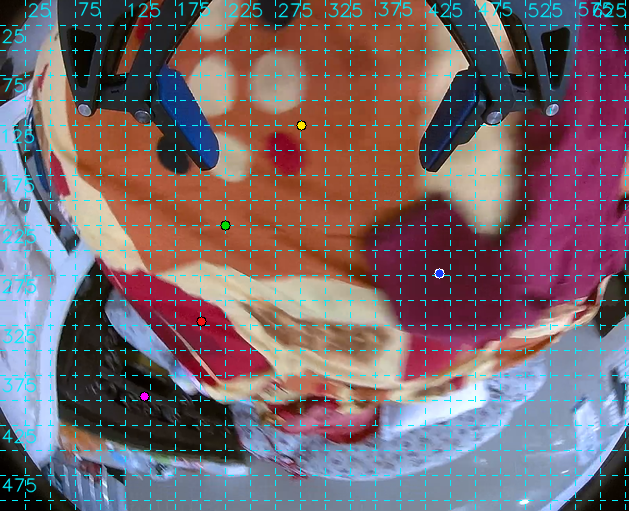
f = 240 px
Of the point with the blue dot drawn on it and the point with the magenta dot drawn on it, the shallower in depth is the point with the blue dot drawn on it.
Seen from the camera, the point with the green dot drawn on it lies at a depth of seventeen centimetres.
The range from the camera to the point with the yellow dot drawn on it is thirteen centimetres.
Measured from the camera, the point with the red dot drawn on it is twenty-nine centimetres away.
